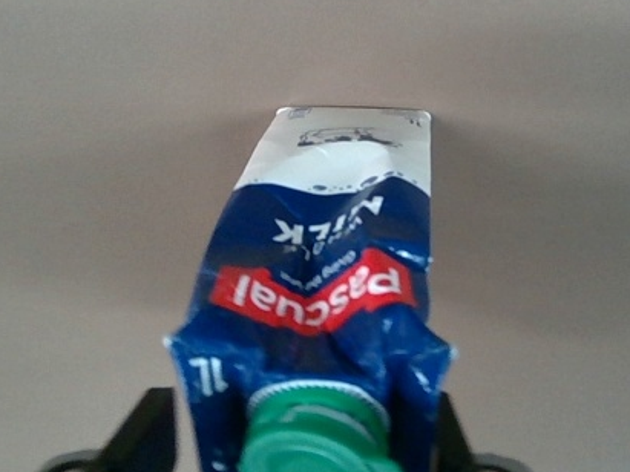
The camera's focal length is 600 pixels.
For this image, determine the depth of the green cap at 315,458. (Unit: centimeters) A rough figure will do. 12 centimeters
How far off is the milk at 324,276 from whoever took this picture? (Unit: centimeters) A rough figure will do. 15 centimeters
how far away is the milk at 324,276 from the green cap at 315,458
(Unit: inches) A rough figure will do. 2 inches
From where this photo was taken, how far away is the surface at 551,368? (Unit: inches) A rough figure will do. 13 inches
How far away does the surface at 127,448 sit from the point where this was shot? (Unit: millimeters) 131 millimeters
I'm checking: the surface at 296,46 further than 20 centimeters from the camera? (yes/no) yes
